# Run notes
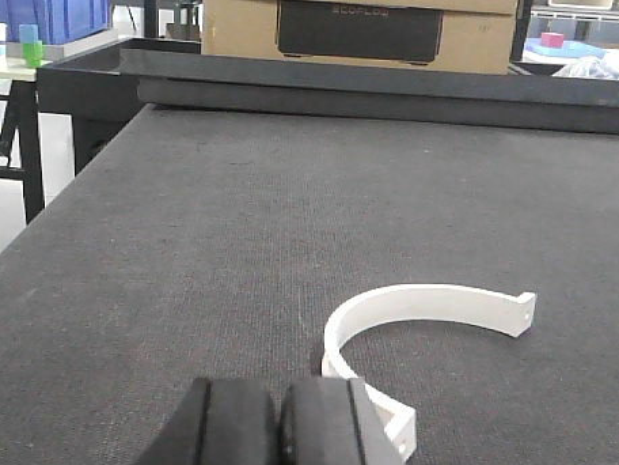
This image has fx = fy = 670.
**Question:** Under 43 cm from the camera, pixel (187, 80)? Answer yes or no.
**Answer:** no

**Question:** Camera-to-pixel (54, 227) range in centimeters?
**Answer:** 55.7 cm.

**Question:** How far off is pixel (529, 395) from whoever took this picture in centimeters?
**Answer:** I'd say 38.4 cm.

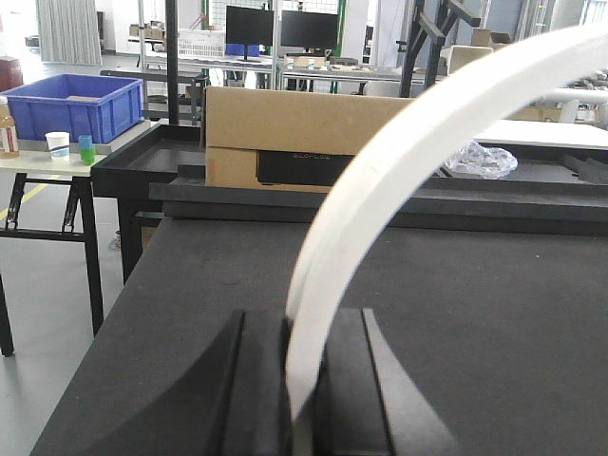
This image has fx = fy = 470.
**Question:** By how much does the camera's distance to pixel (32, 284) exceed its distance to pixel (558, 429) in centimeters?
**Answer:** Something like 145.0 cm.

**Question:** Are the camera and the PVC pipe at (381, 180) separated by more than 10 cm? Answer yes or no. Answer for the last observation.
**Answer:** no

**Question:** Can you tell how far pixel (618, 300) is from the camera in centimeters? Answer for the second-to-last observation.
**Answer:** Roughly 50.9 cm.

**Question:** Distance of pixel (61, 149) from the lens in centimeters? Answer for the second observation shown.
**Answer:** Depth: 142.6 cm.

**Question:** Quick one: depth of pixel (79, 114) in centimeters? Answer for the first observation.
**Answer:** 134.5 cm or so.

